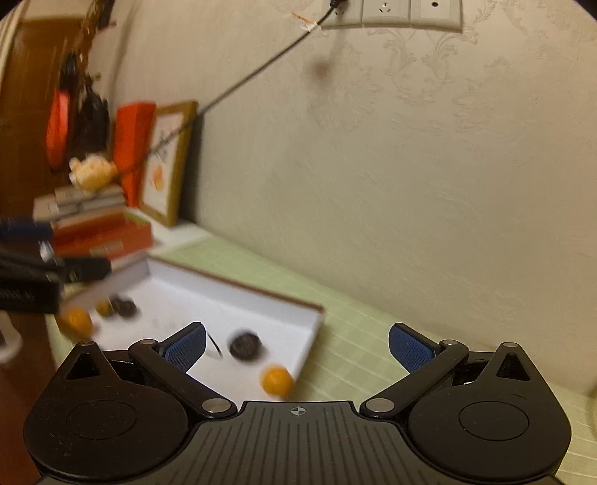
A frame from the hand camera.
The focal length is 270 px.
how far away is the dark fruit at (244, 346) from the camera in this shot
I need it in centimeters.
About 31.4 centimeters from the camera.
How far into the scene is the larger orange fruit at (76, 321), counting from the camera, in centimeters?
27.1 centimeters.
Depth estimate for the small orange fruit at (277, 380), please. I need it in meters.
Maybe 0.268 meters.
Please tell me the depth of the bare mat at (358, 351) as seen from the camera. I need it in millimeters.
Its depth is about 363 millimeters.
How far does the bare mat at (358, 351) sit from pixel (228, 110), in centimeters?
About 59.0 centimeters, straight-line.
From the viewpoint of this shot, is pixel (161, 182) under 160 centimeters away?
yes
